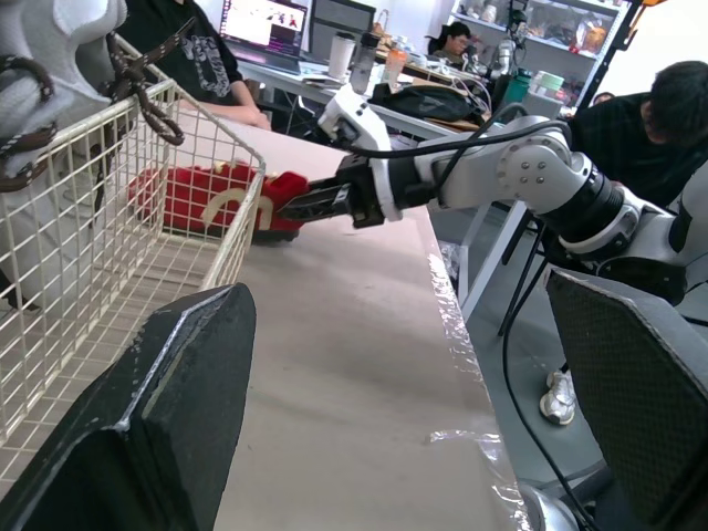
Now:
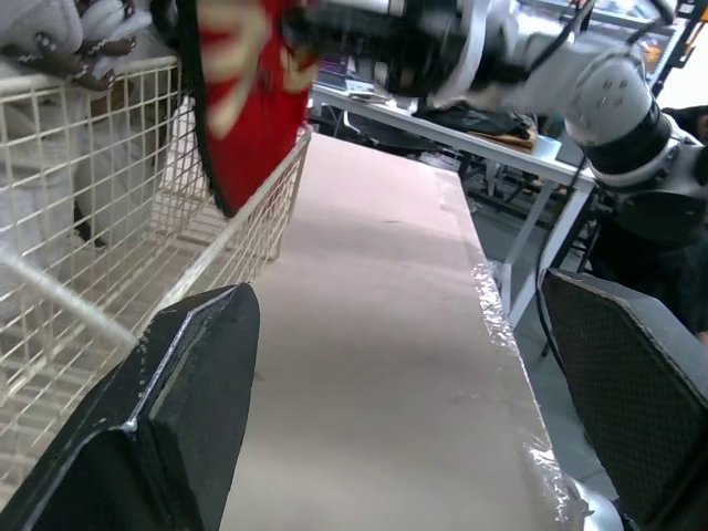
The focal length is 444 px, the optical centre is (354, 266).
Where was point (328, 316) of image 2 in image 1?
[294, 356]
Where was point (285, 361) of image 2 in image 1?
[254, 414]
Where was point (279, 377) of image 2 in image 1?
[248, 435]
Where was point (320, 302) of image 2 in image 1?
[286, 339]
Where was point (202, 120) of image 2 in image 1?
moved
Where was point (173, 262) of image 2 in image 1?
[129, 307]
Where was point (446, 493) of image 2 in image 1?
out of view
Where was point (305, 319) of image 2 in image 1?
[272, 361]
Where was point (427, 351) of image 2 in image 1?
[395, 385]
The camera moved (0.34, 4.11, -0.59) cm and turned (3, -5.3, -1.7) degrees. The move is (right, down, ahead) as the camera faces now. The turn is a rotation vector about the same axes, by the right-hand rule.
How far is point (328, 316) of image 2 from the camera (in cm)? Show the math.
In image 1: (294, 356)
Lens distortion: small
With the camera's turn undone = (294, 356) rotated by (-3, 5.3, 1.7) degrees = (332, 378)
Shift in y = 378 - 316 = 62 px
Pixels from centre = 378 - 266 = 112 px
Depth = (focal length * move down - pixels from centre * move ahead) / shift = (444 * 4.11 - 112 * (-0.59)) / 62 = (1824.84 - (-66.08)) / 62 = 1890.92 / 62 = 30.5 cm
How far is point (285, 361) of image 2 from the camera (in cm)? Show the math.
In image 1: (254, 414)
Lens distortion: small
With the camera's turn undone = (254, 414) rotated by (-3, 5.3, 1.7) degrees = (290, 435)
Shift in y = 435 - 361 = 74 px
Pixels from centre = 435 - 266 = 169 px
Depth = (focal length * move down - pixels from centre * move ahead) / shift = (444 * 4.11 - 169 * (-0.59)) / 74 = (1824.84 - (-99.71)) / 74 = 1924.55 / 74 = 26.0 cm
